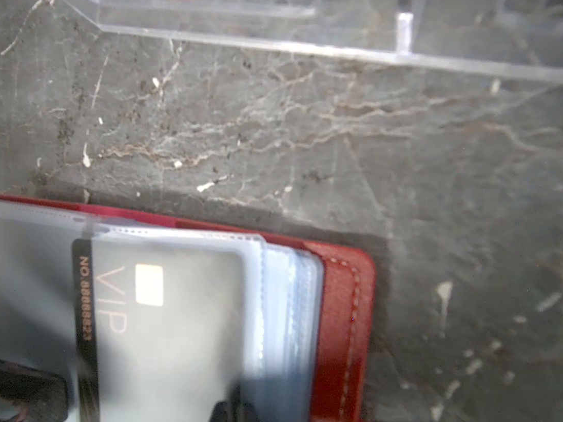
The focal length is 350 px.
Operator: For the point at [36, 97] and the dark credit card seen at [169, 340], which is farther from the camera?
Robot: That's the point at [36, 97].
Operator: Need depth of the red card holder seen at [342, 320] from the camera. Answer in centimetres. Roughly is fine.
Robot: Roughly 8 cm.
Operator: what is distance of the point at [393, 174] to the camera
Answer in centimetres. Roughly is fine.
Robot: That's 9 cm.
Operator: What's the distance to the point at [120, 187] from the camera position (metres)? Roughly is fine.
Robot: It's 0.12 m away.
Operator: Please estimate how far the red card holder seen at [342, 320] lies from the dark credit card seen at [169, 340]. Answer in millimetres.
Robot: My estimate is 49 mm.
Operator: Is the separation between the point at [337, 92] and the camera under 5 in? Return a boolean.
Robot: true
